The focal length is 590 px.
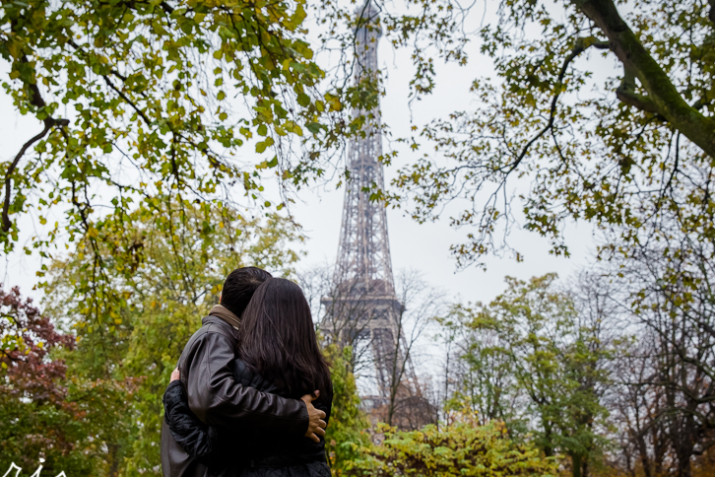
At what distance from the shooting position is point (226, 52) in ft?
11.6

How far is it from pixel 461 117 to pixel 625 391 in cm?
1511

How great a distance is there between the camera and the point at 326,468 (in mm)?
2102

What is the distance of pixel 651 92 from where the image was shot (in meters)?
5.59

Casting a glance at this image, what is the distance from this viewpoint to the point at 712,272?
15301mm

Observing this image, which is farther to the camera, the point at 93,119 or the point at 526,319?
the point at 526,319

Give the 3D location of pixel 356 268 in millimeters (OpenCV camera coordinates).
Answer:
(-80, 1482, 29451)

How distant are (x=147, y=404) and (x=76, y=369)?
8.41 m

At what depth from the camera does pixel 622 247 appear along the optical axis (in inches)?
330

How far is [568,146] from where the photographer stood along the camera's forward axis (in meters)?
8.24

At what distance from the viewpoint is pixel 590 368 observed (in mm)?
17943

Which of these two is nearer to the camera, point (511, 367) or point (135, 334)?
point (135, 334)

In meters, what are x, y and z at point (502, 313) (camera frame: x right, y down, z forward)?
(4.61, 2.39, 19.00)

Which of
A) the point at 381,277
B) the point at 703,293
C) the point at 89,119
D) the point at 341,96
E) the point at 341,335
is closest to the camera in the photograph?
the point at 89,119

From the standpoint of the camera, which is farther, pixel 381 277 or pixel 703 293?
pixel 381 277

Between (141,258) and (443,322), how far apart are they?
15.4 metres

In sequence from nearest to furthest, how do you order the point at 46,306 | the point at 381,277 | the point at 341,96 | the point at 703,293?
1. the point at 341,96
2. the point at 703,293
3. the point at 46,306
4. the point at 381,277

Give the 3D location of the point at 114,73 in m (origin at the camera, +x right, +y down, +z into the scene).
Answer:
(-1.92, -1.30, 4.65)

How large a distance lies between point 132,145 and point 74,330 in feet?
43.7

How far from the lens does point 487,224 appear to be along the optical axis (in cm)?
788

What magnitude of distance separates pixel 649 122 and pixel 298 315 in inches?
275

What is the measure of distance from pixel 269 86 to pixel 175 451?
191 centimetres

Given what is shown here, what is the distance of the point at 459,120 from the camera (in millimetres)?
8366
